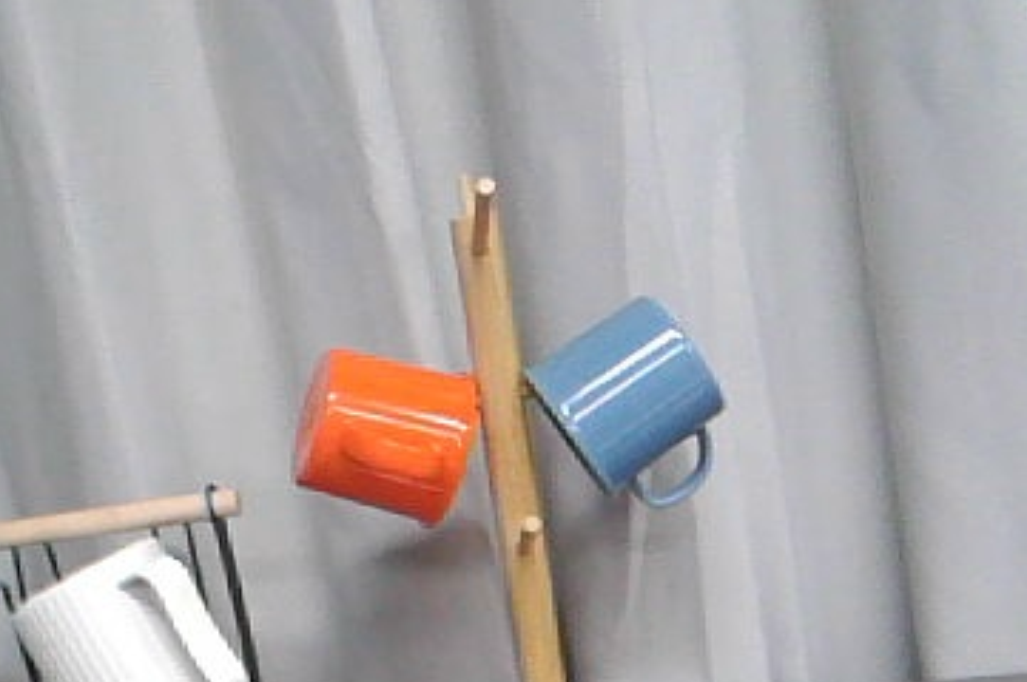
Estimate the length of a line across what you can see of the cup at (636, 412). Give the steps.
Physical size ≈ 7.0 cm
Endpoints: (576, 453), (706, 366)
Size in the image = √((706 − 576)² + (453 − 366)²) = 156 px
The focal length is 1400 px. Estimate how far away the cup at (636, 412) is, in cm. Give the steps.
Depth = focal length × physical size ÷ size in the image = 1400 × 7.0 ÷ 156 = 62.8 cm
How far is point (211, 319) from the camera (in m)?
0.764
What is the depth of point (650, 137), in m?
0.708
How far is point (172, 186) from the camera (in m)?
0.752
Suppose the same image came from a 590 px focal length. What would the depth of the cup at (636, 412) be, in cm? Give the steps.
Depth = focal length × physical size ÷ size in the image = 590 × 7.0 ÷ 156 = 26.5 cm
